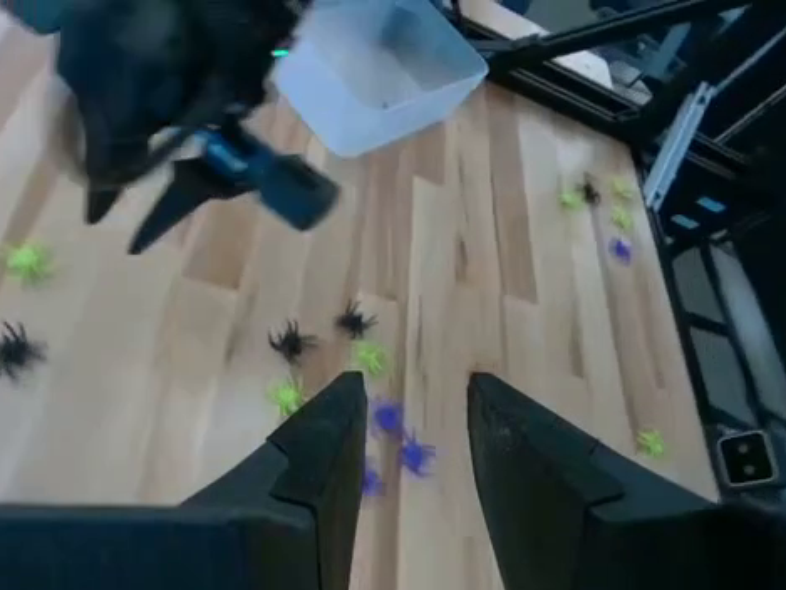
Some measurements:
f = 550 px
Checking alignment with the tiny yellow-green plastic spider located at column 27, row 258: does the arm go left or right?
Left
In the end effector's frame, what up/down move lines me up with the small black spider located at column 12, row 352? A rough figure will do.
7 cm down
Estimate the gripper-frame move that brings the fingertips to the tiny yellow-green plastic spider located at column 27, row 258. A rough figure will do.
22 cm to the left, 3 cm down and 23 cm forward
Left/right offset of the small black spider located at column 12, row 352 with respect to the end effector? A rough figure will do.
22 cm to the left
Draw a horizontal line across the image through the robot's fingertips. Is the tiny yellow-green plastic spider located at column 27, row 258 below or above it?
Above
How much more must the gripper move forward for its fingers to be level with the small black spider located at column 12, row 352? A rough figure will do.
18 cm
